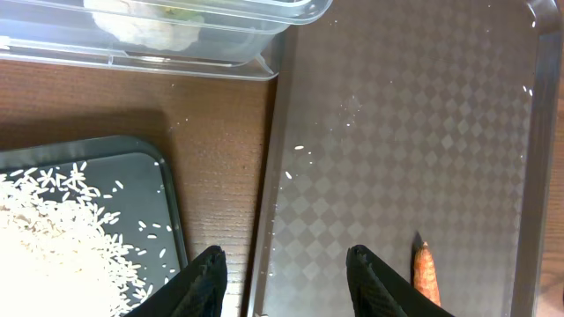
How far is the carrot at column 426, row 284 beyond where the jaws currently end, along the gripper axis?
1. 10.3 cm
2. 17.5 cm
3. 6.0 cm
1.
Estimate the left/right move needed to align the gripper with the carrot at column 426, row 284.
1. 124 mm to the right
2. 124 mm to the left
1.
